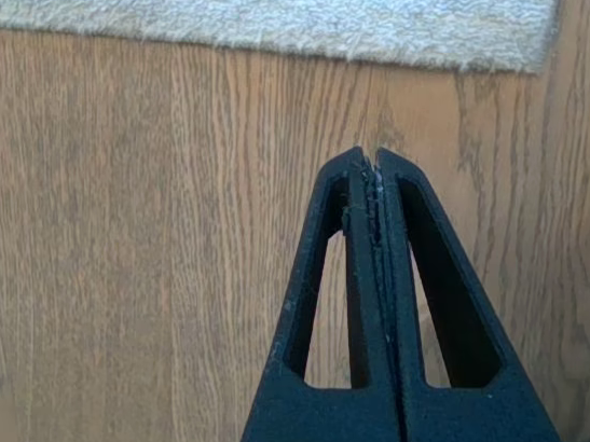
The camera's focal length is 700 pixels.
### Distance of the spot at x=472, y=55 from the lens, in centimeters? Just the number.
42

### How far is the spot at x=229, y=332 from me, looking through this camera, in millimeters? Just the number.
535

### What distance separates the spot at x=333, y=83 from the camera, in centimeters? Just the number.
45

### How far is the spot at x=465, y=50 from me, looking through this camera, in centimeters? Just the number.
42

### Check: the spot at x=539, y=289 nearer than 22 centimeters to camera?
Nope

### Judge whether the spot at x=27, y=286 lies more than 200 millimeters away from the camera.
Yep

